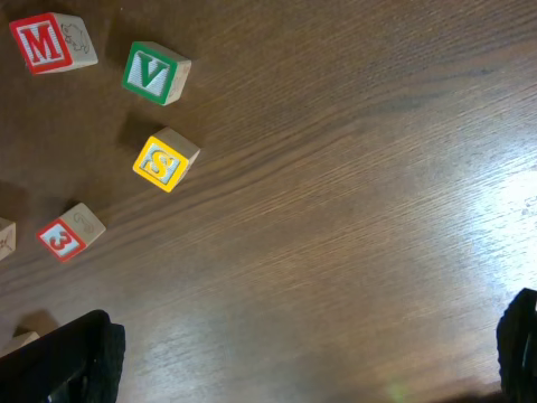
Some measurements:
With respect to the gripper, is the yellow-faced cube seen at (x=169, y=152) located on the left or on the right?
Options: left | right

left

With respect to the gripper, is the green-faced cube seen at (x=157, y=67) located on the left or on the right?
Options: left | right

left

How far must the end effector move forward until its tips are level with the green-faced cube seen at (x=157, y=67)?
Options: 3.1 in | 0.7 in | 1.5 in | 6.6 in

6.6 in

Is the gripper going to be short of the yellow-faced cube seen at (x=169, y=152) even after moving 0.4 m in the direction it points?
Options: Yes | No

No

